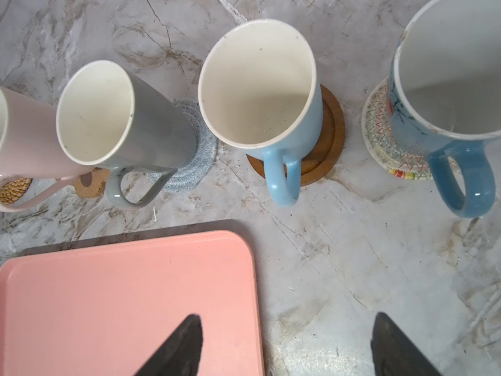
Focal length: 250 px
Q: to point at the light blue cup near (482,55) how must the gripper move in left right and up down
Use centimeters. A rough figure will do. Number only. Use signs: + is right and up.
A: [14, 9]
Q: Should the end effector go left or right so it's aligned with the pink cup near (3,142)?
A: left
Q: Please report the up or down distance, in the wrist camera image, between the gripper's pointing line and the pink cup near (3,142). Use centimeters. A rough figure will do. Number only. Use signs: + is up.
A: 2
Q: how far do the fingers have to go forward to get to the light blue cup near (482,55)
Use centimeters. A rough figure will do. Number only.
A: 13
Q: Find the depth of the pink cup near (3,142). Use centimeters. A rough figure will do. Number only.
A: 22
